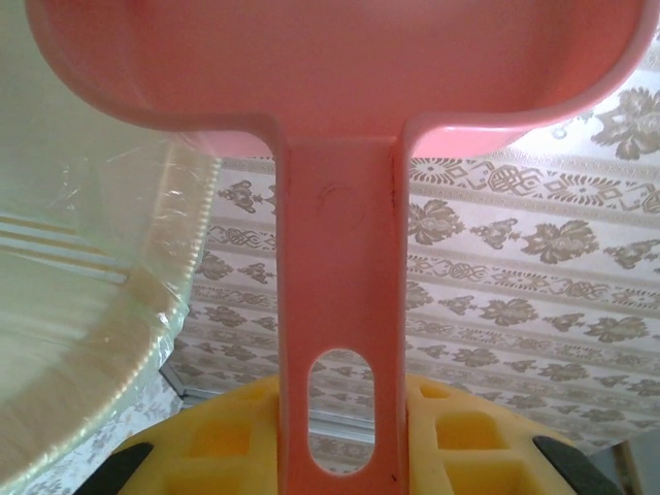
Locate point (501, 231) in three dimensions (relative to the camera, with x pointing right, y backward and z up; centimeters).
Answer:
(17.2, -40.9, 1.7)

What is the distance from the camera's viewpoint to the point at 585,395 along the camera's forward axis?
664mm

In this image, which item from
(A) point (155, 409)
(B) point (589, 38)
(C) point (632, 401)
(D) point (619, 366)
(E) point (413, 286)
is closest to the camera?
(B) point (589, 38)

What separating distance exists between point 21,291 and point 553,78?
0.18m

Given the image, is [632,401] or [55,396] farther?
[632,401]

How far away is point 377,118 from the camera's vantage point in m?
0.11

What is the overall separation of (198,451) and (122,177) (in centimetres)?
12.3

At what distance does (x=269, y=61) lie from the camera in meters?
0.11

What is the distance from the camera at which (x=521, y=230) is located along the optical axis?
1.323ft

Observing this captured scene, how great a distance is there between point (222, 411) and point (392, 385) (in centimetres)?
3.2

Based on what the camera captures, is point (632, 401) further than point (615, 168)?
Yes

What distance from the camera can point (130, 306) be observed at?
0.456ft

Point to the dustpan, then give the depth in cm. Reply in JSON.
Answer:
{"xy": [340, 237], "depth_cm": 7.8}

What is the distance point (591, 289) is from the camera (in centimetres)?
45.4

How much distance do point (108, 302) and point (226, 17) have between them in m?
0.10

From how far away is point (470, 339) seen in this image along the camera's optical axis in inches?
23.10

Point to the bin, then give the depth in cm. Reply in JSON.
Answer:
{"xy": [72, 310], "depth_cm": 13.8}

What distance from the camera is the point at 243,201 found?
438 mm

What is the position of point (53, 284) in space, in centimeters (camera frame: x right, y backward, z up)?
(-10.2, -14.5, -1.3)
